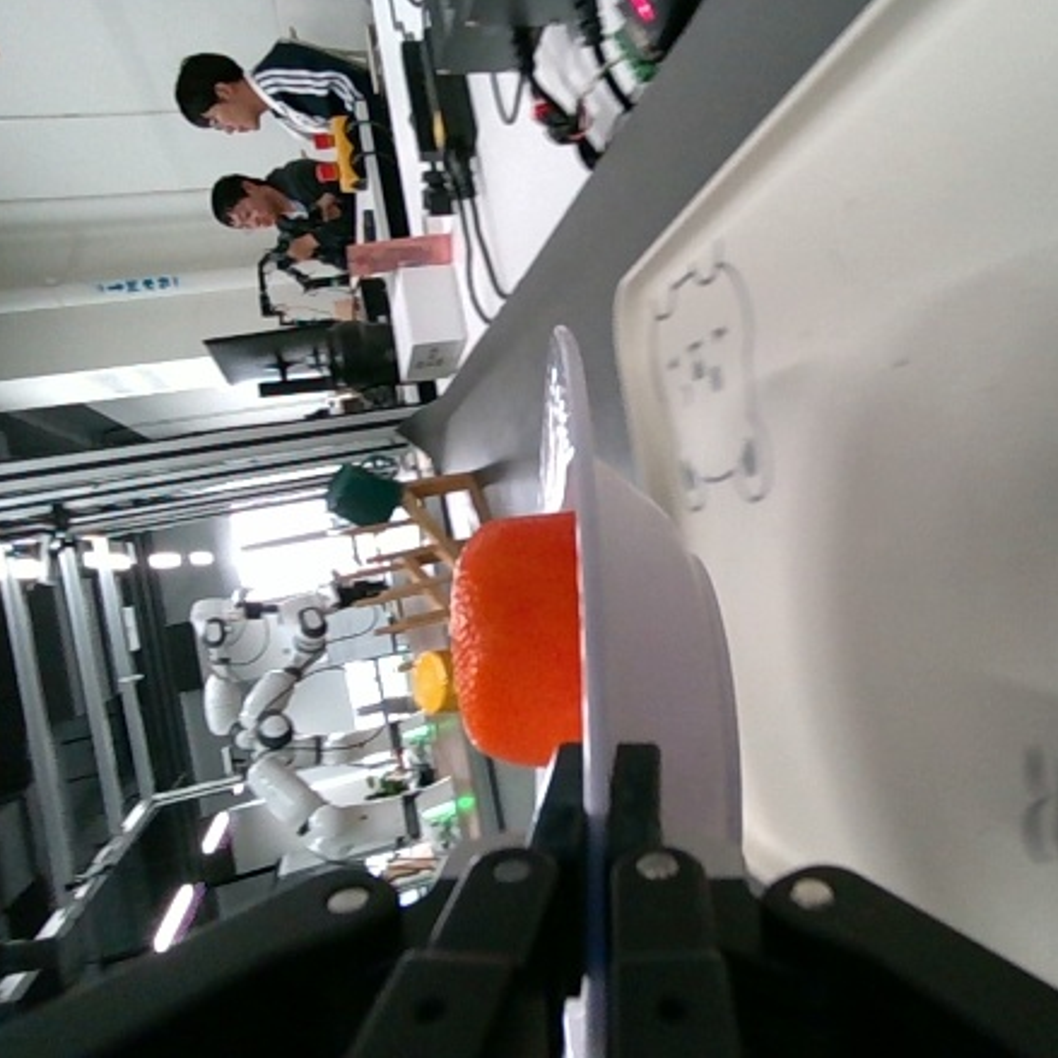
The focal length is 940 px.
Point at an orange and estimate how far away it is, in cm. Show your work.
Position in the image: (516, 569)
Edge pixels: (515, 516), (515, 762)
Span in the image = 762 - 516 = 246 px
True span ≈ 5.8 cm
Distance from the camera = focal length · true span / span in the image = 940 · 5.8 / 246 = 22.2 cm
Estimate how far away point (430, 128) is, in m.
0.865
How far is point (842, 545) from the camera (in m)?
0.297
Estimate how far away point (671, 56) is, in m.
0.371
